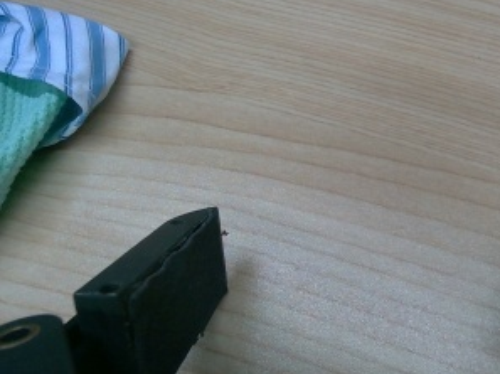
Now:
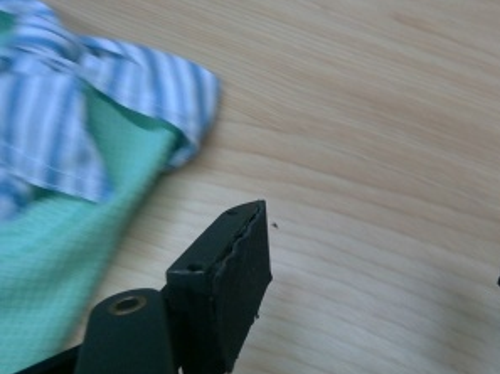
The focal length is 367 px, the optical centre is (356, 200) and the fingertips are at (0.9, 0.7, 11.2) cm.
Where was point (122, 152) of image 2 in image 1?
out of view
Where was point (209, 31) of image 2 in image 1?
out of view
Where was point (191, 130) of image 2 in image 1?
[79, 92]
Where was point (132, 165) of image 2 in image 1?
[6, 139]
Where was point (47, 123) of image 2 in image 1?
out of view
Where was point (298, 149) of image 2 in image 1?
[216, 109]
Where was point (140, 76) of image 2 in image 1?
[21, 36]
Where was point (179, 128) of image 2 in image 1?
[64, 91]
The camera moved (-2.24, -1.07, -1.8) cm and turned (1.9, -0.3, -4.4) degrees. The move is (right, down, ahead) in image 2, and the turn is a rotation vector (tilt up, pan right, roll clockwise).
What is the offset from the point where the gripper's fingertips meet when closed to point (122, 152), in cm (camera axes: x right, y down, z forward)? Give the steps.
Same point in image 1: out of view, so can't triangulate
Depth ≈ 12.9 cm
Right of the camera = (x - centre x) × depth / focal length = (122 - 356) × 12.9 / 367 = -8.2 cm
Down from the camera = (y - centre y) × depth / focal length = (152 - 200) × 12.9 / 367 = -1.7 cm
From the fingertips = (right, down, depth) - fingertips = (-8.2, -1.7, 12.9) - (0.9, 0.7, 11.2) = (-9.1, -2.4, 1.7) cm
Between the fingers? no
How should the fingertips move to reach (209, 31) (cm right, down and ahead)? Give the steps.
Same point in image 1: out of view, so can't triangulate
Depth ≈ 17.6 cm
Right of the camera = (x - centre x) × depth / focal length = (209 - 356) × 17.6 / 367 = -7.0 cm
Down from the camera = (y - centre y) × depth / focal length = (31 - 200) × 17.6 / 367 = -8.1 cm
From the fingertips = (right, down, depth) - fingertips = (-7.0, -8.1, 17.6) - (0.9, 0.7, 11.2) = (-7.9, -8.8, 6.4) cm
Between the fingers? no
